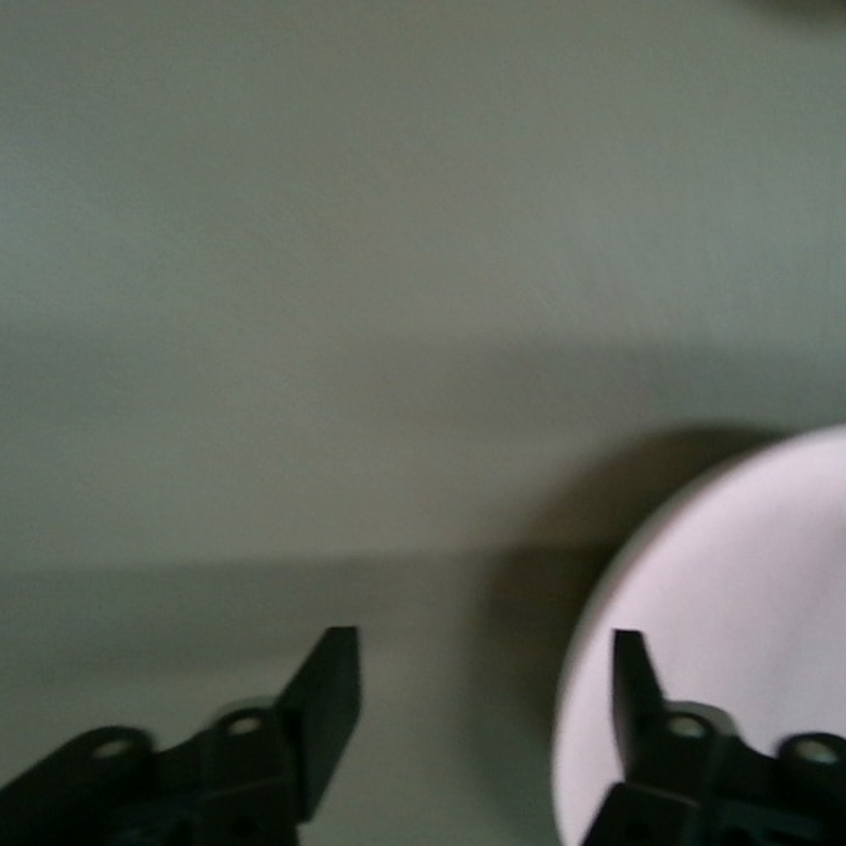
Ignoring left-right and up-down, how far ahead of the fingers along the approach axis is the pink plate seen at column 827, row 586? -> 90 millimetres
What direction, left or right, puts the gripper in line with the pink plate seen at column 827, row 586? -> Right
